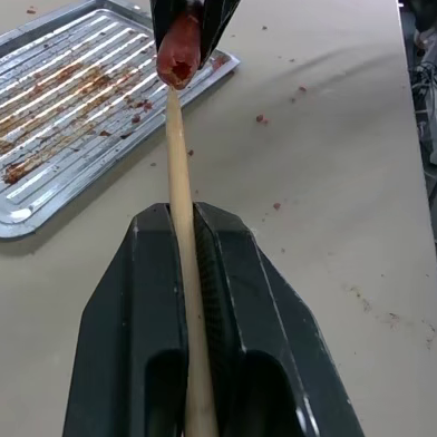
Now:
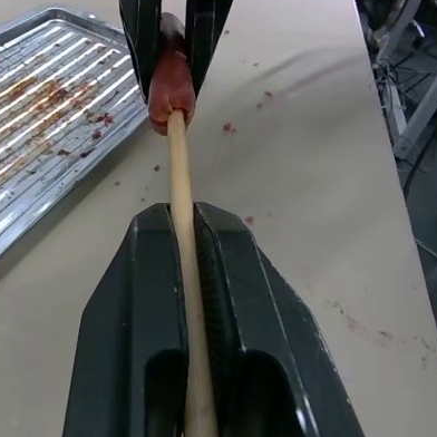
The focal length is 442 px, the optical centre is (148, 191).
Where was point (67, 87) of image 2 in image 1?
[110, 74]
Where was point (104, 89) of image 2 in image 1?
[144, 77]
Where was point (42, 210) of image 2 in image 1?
[85, 183]
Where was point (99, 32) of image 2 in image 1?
[143, 23]
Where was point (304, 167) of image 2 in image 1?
[331, 160]
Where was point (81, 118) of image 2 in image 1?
[122, 103]
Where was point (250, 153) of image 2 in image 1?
[280, 144]
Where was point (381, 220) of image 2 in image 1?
[402, 213]
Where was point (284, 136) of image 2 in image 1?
[314, 130]
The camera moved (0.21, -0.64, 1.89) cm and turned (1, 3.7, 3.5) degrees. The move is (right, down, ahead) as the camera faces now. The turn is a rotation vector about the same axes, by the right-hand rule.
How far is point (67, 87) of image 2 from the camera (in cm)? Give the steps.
In image 1: (110, 74)
Lens distortion: small
Corrected for the turn = (110, 74) rotated by (-1, -3.7, -3.5) degrees = (74, 85)
Parallax in x = 74 − 67 = 7 px, too small to triangulate
Depth ≈ 28.5 cm
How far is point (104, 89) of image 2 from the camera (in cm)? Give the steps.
In image 1: (144, 77)
Lens distortion: small
Corrected for the turn = (144, 77) rotated by (-1, -3.7, -3.5) degrees = (109, 86)
Parallax in x = 109 − 104 = 5 px, too small to triangulate
Depth ≈ 28.6 cm
